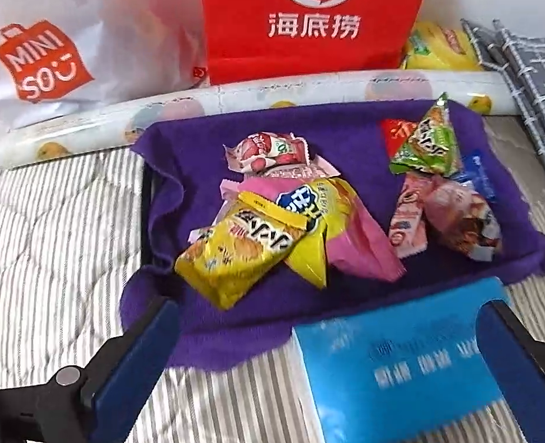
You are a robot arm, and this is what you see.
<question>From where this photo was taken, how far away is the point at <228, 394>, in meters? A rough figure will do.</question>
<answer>0.24 m</answer>
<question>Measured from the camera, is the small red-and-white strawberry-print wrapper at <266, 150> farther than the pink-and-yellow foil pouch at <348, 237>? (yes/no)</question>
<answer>yes</answer>
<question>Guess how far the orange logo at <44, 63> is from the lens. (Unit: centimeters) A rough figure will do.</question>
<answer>27 cm</answer>
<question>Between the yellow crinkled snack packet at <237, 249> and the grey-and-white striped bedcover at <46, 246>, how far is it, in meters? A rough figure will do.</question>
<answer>0.21 m</answer>
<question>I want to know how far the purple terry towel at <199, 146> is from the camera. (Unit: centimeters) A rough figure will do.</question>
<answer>34 cm</answer>
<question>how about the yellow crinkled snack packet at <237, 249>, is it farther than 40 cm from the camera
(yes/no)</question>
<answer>no</answer>
